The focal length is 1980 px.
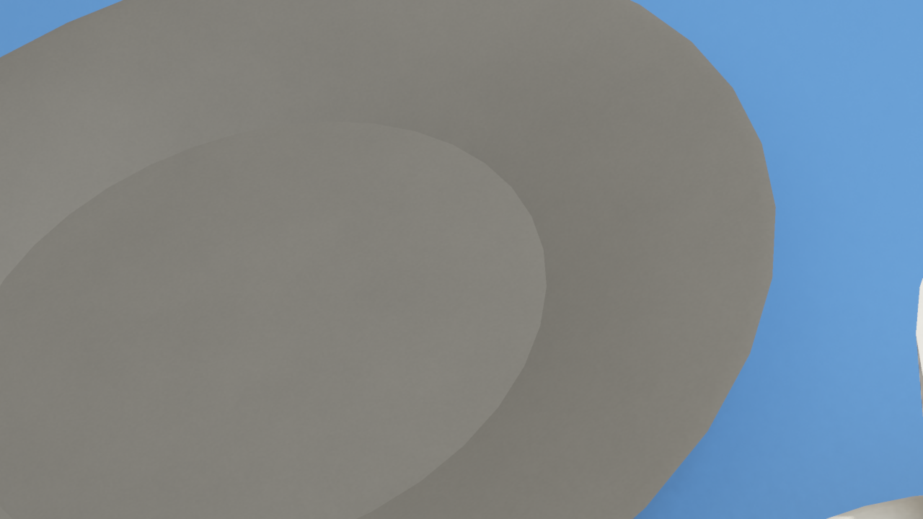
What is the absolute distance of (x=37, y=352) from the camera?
0.389 m

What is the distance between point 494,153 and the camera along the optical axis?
1.318 ft

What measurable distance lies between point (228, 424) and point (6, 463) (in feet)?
0.141

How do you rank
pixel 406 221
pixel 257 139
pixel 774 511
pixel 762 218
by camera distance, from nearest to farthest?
pixel 774 511
pixel 762 218
pixel 406 221
pixel 257 139

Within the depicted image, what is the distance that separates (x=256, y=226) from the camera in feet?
1.321

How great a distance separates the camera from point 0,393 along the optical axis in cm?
38.3

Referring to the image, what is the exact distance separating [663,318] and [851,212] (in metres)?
0.051

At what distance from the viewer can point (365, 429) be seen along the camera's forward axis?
0.355 metres

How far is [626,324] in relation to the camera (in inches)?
13.80

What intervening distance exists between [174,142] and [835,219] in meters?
0.144

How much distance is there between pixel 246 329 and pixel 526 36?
8.8cm

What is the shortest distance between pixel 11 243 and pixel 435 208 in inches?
3.59

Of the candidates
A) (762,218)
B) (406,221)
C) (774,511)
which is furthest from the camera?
(406,221)

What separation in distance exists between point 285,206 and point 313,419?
6.1 centimetres

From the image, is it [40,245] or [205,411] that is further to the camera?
[40,245]

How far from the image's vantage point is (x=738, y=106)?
0.377 m

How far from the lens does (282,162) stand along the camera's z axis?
0.416 meters

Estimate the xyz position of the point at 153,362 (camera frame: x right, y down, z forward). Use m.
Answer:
(-0.059, 0.020, 0.380)

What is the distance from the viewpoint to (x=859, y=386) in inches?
13.51

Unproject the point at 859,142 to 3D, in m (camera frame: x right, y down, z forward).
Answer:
(0.078, -0.023, 0.388)

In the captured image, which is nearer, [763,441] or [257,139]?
[763,441]

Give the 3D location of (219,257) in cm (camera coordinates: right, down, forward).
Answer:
(-4.9, 0.0, 39.8)
